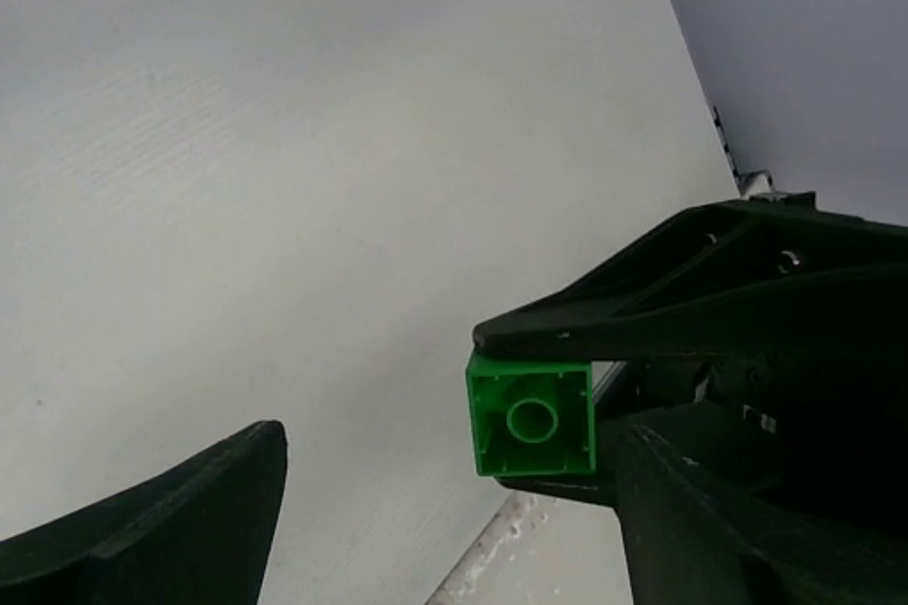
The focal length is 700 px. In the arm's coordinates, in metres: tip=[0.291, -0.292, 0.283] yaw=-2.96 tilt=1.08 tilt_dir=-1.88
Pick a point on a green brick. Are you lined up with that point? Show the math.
Green brick: at (532, 409)
Spot straight below the gripper: (112, 394)
Error right in the picture ≈ 0.035 m
Error up in the picture ≈ 0.004 m
Picture right, in the arm's axes = (cos(yaw), sin(yaw)) = (cos(-2.96), sin(-2.96)) = (-0.984, -0.181)
Picture up, in the arm's axes = (-sin(yaw), cos(yaw)) = (0.181, -0.984)
Move = error right · picture right + error up · picture up = 0.035 · (-0.984, -0.181) + 0.004 · (0.181, -0.984) = (-0.034, -0.010) m
Goal = tip + move = (0.291, -0.292) + (-0.034, -0.010) = (0.257, -0.302) m
Distance to move = √((-0.034)² + (-0.010)²) = 0.035 m
Lined up (within 0.02 m)? 0.035 ≥ 0.02, so no
